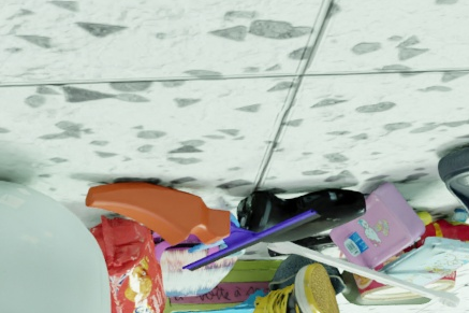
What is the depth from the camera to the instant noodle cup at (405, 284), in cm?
142.5
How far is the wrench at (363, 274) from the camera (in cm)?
121.7
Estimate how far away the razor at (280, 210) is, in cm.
106.8
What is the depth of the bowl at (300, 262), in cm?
141.3
